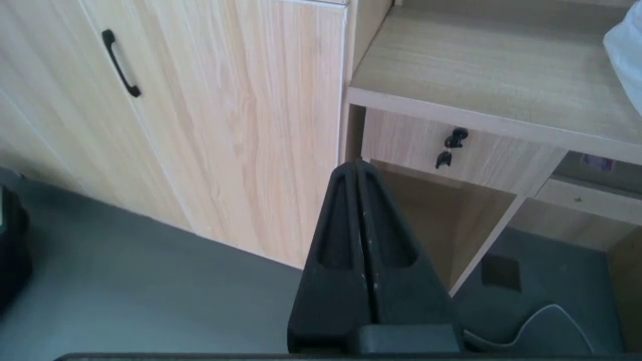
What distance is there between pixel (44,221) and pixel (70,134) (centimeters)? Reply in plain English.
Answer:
The segment joining pixel (44,221) and pixel (70,134) has a length of 48 cm.
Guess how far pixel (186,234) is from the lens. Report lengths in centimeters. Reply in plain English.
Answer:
The z-distance from the camera to pixel (186,234) is 109 cm.
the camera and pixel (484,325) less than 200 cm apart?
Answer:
Yes.
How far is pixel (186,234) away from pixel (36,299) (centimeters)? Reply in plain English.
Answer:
Pixel (186,234) and pixel (36,299) are 44 cm apart.
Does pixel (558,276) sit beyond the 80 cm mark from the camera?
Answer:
Yes.
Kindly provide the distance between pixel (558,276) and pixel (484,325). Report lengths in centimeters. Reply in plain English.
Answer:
Between pixel (558,276) and pixel (484,325), the distance is 34 cm.
